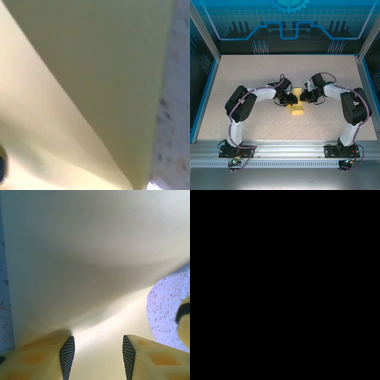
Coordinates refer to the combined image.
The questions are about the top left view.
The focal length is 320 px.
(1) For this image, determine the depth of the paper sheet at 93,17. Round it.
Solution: It's about 0.11 m away.
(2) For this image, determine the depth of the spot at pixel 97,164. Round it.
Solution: It's about 0.12 m away.
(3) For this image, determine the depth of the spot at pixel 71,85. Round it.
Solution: It's about 0.12 m away.
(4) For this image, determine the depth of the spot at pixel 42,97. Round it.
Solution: It's about 0.12 m away.
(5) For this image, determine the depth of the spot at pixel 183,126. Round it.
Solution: It's about 0.10 m away.
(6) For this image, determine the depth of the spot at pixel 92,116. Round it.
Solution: It's about 0.11 m away.
